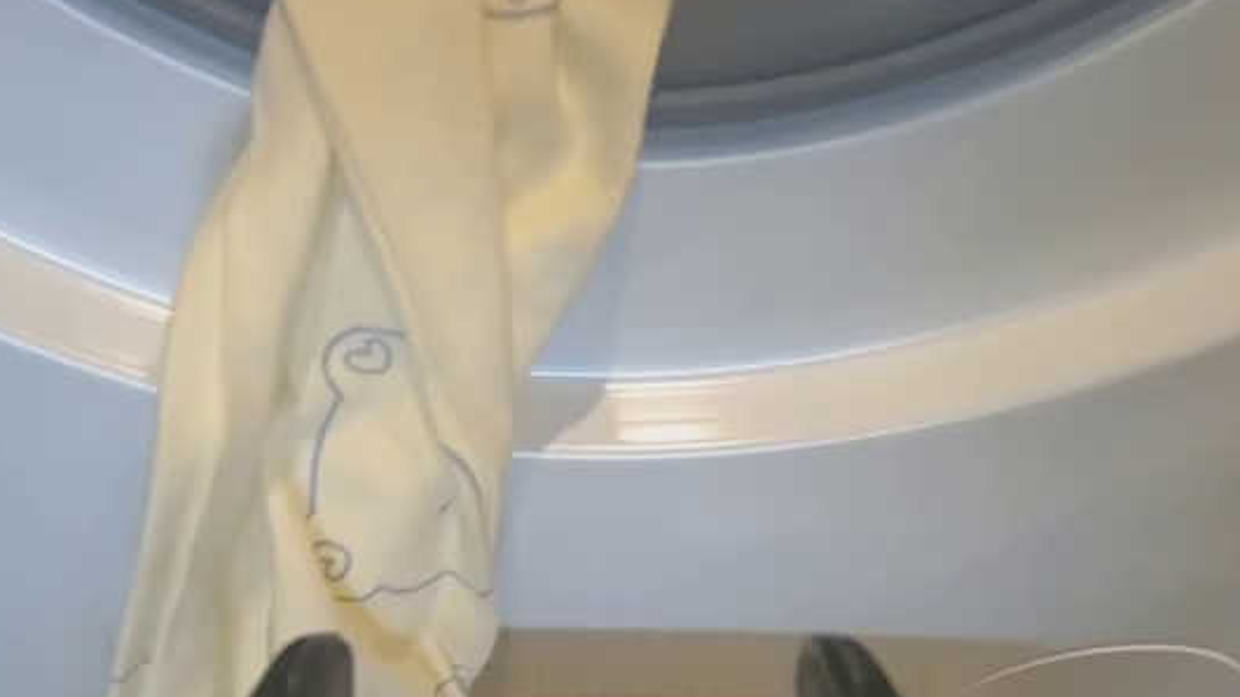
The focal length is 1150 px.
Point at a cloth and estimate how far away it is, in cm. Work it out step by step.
Position in the image: (415, 209)
Opposite edges: (197, 239), (550, 322)
Apparent size = sqrt((550 - 197)**2 + (322 - 239)**2) = 363 px
Actual size ~ 6.7 cm
Depth = focal length * actual size / apparent size = 1150 * 6.7 / 363 = 21.2 cm
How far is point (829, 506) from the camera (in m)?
0.301
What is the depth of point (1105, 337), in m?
0.260
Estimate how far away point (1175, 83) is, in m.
0.222
